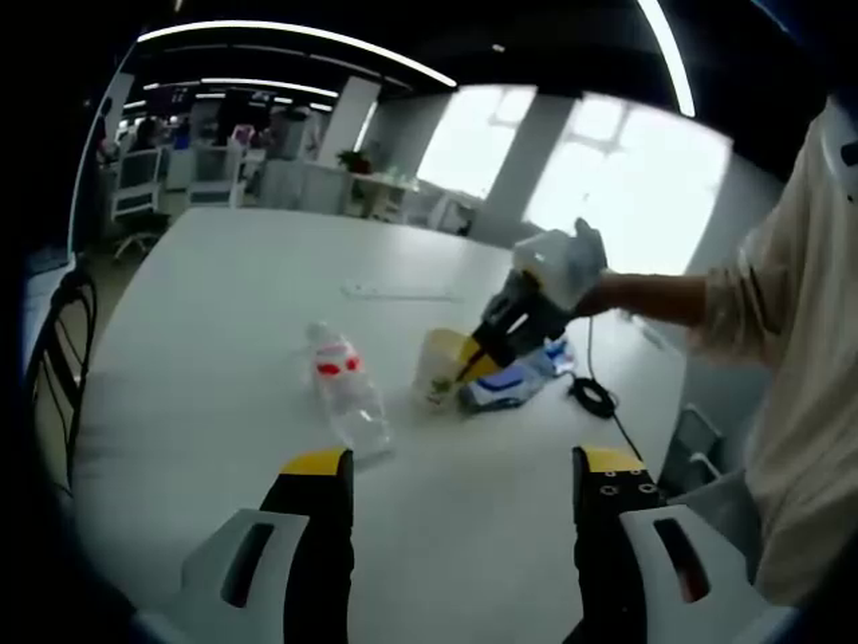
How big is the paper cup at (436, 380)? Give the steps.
Real span ≈ 9.7 cm
Edge pixels: (430, 410), (449, 330)
Apparent span = √((449 − 430)² + (410 − 330)²) = 82 px
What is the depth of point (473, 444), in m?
0.314
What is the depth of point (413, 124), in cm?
406.1
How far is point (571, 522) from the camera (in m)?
0.253
